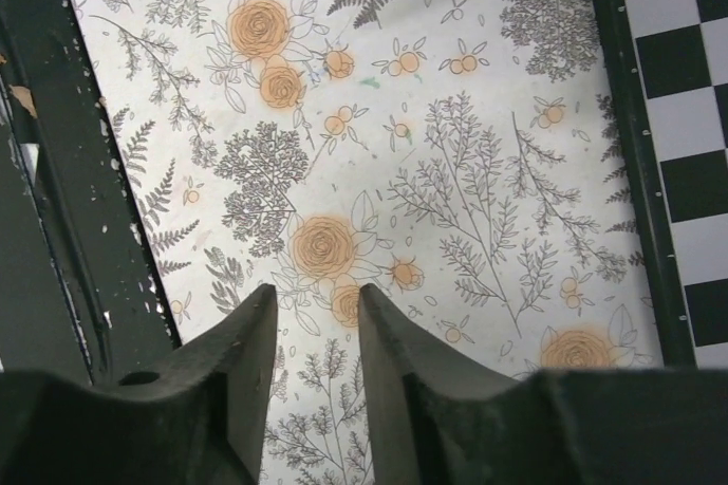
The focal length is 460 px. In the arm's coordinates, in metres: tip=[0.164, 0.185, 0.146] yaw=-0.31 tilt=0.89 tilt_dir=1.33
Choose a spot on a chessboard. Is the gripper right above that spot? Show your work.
Chessboard: pixel (712, 136)
Spot straight below the gripper: (338, 268)
Gap right in the picture ≈ 0.210 m
Gap up in the picture ≈ 0.075 m
Picture right, in the arm's axes = (cos(yaw), sin(yaw)) = (cos(-0.31), sin(-0.31)) = (0.952, -0.305)
Picture up, in the arm's axes = (-sin(yaw), cos(yaw)) = (0.305, 0.952)
Move = gap right × picture right + gap up × picture up = 0.210 × (0.952, -0.305) + 0.075 × (0.305, 0.952) = (0.223, 0.007) m
Target = tip + move = (0.164, 0.185) + (0.223, 0.007) = (0.387, 0.192) m
Length of the move = √(0.223² + 0.007²) = 0.223 m
Lined up (within 0.02 m)? 0.223 ≥ 0.02, so no
